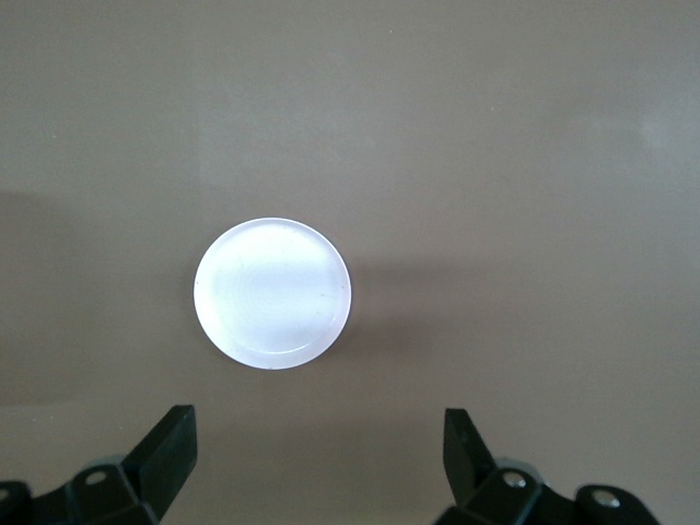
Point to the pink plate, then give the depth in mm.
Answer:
[275, 293], 520 mm

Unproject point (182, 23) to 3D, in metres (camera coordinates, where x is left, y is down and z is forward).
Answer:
(0.189, -0.268, 0.465)

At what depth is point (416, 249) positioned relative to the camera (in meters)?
0.528

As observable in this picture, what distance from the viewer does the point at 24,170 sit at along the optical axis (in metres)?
0.476

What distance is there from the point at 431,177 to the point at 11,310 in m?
0.527

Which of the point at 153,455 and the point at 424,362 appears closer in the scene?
the point at 153,455

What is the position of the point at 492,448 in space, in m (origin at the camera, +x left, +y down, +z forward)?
(-0.193, 0.254, 0.579)

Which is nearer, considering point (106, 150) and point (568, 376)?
point (106, 150)

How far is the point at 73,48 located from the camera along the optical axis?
461 mm

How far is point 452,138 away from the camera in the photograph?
20.08 inches

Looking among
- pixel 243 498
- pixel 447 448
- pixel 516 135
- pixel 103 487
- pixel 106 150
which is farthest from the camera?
pixel 243 498

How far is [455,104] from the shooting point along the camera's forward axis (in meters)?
0.504

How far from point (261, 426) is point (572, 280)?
17.61 inches

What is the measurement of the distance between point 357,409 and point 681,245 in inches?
18.99

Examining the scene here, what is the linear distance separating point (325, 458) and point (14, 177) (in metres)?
0.506

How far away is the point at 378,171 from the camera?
50.9 cm

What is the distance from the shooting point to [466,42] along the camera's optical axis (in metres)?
0.494

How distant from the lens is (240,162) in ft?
1.622
